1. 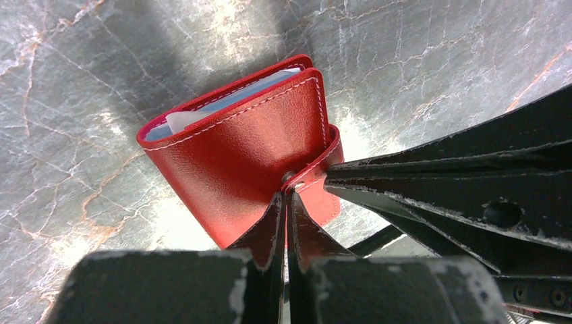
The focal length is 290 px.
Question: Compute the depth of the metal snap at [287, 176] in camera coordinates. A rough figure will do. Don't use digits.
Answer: Fourteen centimetres.

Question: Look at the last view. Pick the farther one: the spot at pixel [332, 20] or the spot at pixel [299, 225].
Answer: The spot at pixel [332, 20].

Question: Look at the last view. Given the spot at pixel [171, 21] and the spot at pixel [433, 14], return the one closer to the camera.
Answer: The spot at pixel [171, 21].

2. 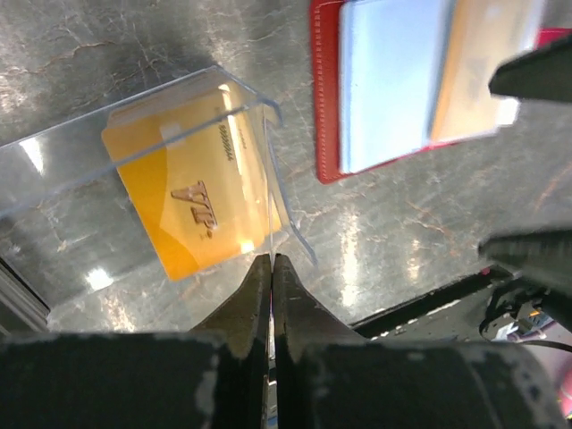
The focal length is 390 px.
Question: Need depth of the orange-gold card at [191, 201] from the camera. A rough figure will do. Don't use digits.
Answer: Eighteen centimetres.

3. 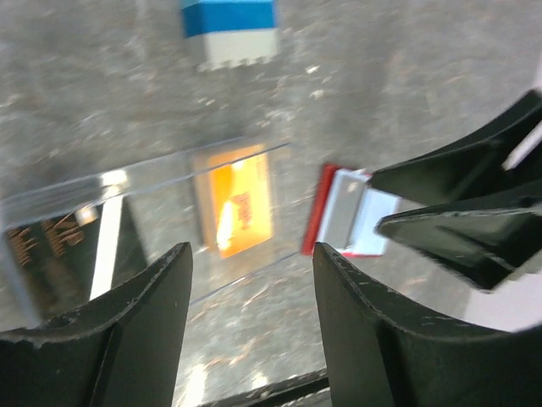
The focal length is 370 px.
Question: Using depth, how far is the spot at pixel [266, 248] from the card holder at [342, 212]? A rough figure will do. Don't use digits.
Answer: Eleven centimetres.

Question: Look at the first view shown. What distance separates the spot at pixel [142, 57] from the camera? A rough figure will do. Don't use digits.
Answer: Ten centimetres.

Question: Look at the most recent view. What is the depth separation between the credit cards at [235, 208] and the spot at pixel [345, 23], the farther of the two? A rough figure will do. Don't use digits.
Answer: Seven centimetres.

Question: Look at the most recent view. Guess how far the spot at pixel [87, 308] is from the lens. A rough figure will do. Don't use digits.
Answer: Eight centimetres.

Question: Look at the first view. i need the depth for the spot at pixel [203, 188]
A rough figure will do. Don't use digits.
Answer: Twelve centimetres.

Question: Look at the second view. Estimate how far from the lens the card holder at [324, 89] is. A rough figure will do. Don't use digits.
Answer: Twenty-one centimetres.

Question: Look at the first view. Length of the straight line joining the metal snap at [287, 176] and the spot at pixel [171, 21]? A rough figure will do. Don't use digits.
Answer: Eight centimetres.

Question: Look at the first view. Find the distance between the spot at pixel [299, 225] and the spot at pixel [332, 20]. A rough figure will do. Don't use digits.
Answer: Nine centimetres.

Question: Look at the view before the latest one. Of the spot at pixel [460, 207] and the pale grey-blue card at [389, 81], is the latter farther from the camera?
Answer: No.

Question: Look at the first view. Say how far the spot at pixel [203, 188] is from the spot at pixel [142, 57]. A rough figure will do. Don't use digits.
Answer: Five centimetres.

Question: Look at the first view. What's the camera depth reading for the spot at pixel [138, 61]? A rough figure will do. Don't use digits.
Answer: Ten centimetres.

